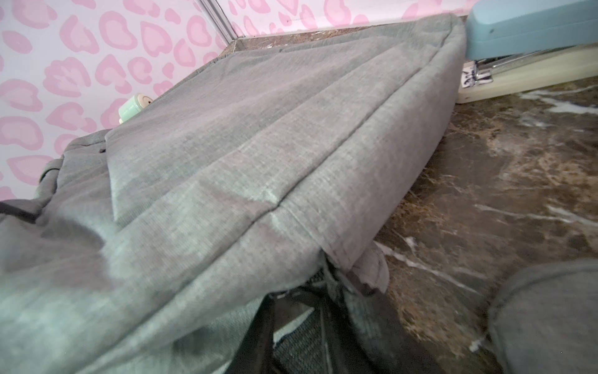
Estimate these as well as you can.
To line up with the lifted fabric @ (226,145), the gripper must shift left.
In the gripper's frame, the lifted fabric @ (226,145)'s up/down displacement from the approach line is 0.06 metres up.
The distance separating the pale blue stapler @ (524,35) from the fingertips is 0.23 metres.
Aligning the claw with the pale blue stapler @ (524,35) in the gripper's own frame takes 0.16 metres right and 0.11 metres up.
